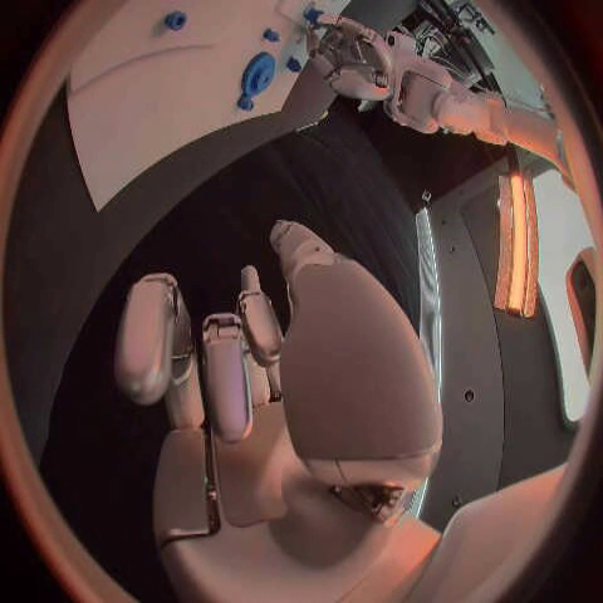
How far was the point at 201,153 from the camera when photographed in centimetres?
21.3

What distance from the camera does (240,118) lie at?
0.22 meters

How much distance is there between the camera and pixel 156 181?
0.16 m

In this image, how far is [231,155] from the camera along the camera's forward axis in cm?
30.1
